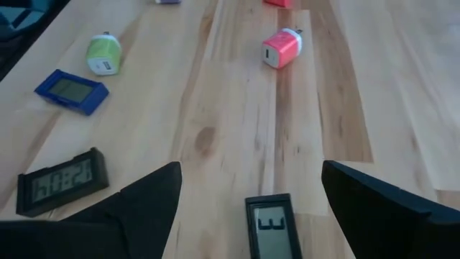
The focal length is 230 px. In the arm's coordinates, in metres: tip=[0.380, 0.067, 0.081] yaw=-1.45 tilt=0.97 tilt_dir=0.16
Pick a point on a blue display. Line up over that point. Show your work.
Blue display: pixel (67, 90)
Where the gripper would land: (255, 214)
Error right in the image ≈ -0.189 m
Error up in the image ≈ 0.124 m
Image right, in the arm's axes = (cos(yaw), sin(yaw)) = (cos(-1.45), sin(-1.45)) = (0.121, -0.993)
Image up, in the arm's axes = (-sin(yaw), cos(yaw)) = (0.993, 0.121)
Move = error right * image right + error up * image up = -0.189 * (0.121, -0.993) + 0.124 * (0.993, 0.121) = (0.100, 0.203) m
Target = tip + move = (0.380, 0.067) + (0.100, 0.203) = (0.480, 0.270) m
Distance to move = sqrt(0.100^2 + 0.203^2) = 0.226 m
Lined up already (within 0.02 m)? 0.226 >= 0.02, so no
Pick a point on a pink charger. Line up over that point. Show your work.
Pink charger: pixel (282, 47)
Where the gripper would land: (255, 214)
Error right in the image ≈ 0.036 m
Error up in the image ≈ 0.166 m
Image right, in the arm's axes = (cos(yaw), sin(yaw)) = (cos(-1.45), sin(-1.45)) = (0.121, -0.993)
Image up, in the arm's axes = (-sin(yaw), cos(yaw)) = (0.993, 0.121)
Move = error right * image right + error up * image up = 0.036 * (0.121, -0.993) + 0.166 * (0.993, 0.121) = (0.169, -0.016) m
Target = tip + move = (0.380, 0.067) + (0.169, -0.016) = (0.549, 0.051) m
Distance to move = sqrt(0.169^2 + (-0.016)^2) = 0.170 m
Lined up already (within 0.02 m)? 0.170 >= 0.02, so no
